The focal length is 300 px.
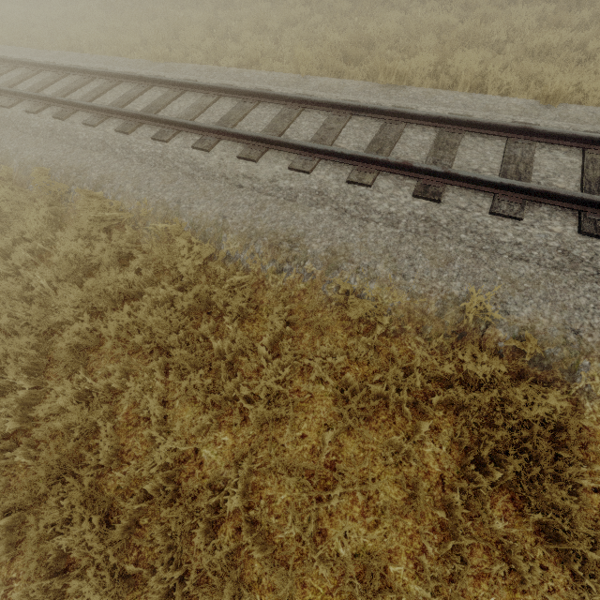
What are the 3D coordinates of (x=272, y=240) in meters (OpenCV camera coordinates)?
(-0.43, -0.92, 4.65)

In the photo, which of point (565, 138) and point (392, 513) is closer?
point (392, 513)

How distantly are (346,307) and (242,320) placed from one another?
155cm

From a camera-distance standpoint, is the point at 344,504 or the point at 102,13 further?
the point at 102,13

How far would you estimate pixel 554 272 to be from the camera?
383 centimetres

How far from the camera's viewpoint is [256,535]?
303cm

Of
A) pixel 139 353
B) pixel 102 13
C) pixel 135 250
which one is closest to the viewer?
pixel 139 353

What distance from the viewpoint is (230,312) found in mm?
4621

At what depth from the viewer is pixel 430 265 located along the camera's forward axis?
4.07 meters

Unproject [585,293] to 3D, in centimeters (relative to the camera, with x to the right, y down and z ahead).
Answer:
(345, -7, 362)

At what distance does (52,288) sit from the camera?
16.2ft

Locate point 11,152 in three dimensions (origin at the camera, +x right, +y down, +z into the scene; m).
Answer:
(-6.70, -3.43, 6.98)

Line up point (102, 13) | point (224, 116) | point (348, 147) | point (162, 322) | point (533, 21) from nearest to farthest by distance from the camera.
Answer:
point (162, 322) → point (348, 147) → point (224, 116) → point (533, 21) → point (102, 13)

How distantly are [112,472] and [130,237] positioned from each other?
147 inches

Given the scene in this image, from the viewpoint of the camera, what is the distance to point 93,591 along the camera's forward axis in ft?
8.66

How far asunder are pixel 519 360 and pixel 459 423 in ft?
3.43

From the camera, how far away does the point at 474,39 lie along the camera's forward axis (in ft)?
26.9

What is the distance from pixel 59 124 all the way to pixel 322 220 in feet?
23.2

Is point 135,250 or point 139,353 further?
point 135,250

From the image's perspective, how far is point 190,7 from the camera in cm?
1247

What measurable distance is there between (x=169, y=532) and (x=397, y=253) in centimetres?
418

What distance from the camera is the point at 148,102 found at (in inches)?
285

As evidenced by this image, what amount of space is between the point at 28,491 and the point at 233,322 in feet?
9.81
